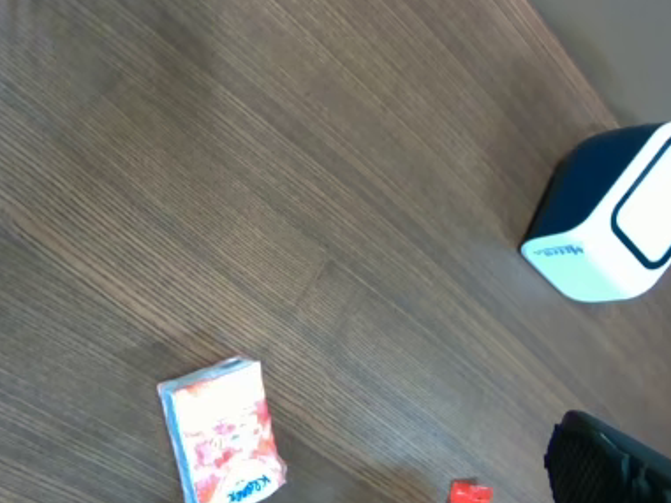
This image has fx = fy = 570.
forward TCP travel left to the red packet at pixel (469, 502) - 21.4 cm.
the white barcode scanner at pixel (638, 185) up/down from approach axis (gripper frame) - Down by 6.5 cm.
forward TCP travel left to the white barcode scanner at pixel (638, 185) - 29.9 cm.
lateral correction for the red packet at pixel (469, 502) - Right.
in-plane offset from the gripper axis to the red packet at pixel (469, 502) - Right by 14.3 cm, down by 27.5 cm.
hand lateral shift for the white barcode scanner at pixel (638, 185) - Right by 25.4 cm.
